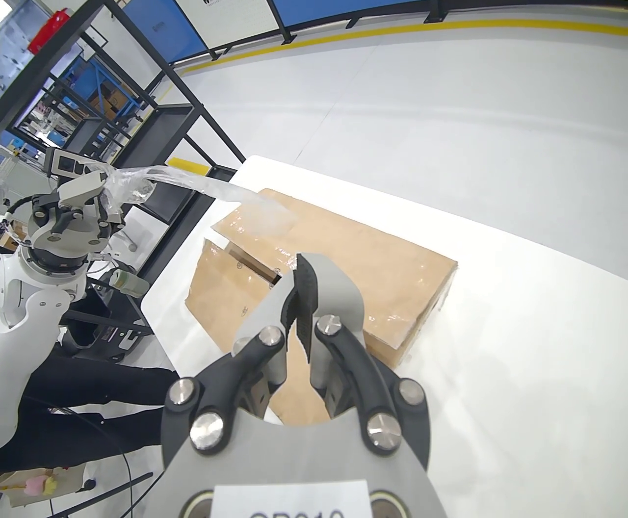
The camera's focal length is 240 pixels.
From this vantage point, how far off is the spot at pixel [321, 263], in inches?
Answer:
The spot at pixel [321, 263] is at a depth of 4.2 in.
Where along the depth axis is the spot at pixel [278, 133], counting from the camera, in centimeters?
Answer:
In camera coordinates, the spot at pixel [278, 133] has a depth of 164.2 cm.
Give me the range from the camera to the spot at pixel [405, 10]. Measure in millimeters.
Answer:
The camera sees the spot at pixel [405, 10] at a depth of 1610 mm.
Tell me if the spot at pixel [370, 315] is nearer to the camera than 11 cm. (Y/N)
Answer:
N.
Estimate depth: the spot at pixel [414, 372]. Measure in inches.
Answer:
The range from the camera to the spot at pixel [414, 372] is 13.7 in.
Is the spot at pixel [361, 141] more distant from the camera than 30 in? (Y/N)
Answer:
Y.
